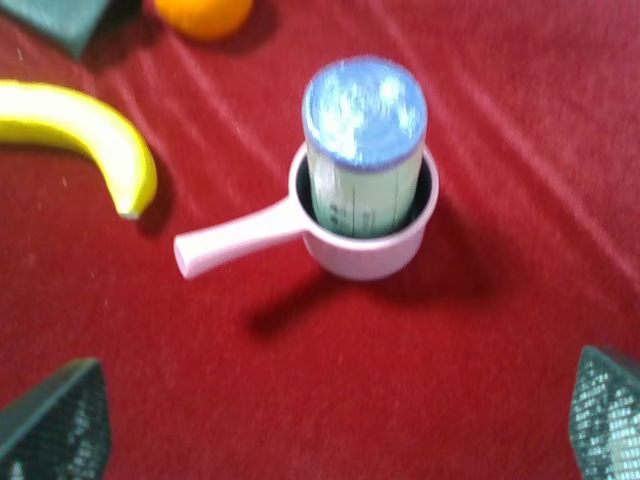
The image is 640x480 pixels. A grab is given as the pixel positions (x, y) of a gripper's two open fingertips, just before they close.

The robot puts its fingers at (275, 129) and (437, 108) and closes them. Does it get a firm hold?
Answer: Yes

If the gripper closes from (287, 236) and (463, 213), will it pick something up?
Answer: No

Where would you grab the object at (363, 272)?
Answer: [[280, 160], [446, 138]]

